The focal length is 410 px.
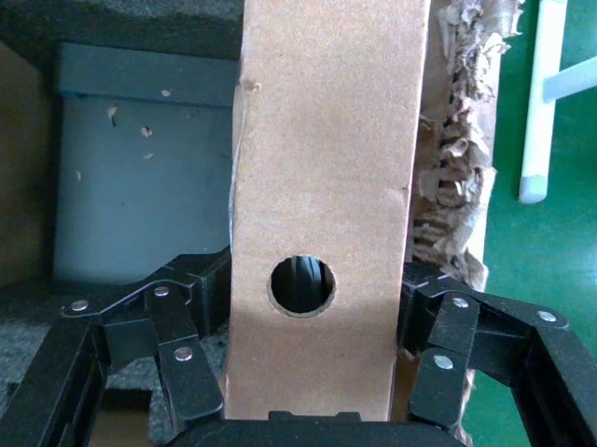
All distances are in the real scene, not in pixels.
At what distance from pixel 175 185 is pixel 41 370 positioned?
0.290 meters

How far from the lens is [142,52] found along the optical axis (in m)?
0.325

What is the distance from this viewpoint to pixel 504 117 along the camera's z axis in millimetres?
1080

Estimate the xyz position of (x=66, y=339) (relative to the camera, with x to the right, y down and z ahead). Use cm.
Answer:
(-5.4, 2.7, 9.1)

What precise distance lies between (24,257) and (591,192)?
1.292 meters

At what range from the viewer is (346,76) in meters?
0.118

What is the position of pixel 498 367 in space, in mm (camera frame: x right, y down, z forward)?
(54, 39, 113)

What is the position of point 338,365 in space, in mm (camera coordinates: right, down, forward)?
(12, 43, 125)

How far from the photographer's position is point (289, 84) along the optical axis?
4.62 inches

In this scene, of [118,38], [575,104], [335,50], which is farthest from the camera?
[575,104]

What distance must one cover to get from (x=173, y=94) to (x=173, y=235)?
4.82 inches

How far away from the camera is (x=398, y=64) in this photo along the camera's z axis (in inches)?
4.64

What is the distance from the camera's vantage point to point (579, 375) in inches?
3.51

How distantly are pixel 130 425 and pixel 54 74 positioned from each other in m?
0.294

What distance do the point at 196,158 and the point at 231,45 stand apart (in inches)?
3.98

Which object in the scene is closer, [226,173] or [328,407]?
[328,407]

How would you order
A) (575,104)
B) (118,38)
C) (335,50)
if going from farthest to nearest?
(575,104) > (118,38) > (335,50)

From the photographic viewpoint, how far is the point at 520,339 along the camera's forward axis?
106 mm

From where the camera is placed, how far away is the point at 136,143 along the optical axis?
350 mm

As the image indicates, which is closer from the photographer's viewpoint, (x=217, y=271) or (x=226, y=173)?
(x=217, y=271)

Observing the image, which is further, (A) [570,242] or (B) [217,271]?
(A) [570,242]

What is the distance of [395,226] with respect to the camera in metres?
0.122

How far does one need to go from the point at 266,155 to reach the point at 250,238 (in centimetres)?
2.5
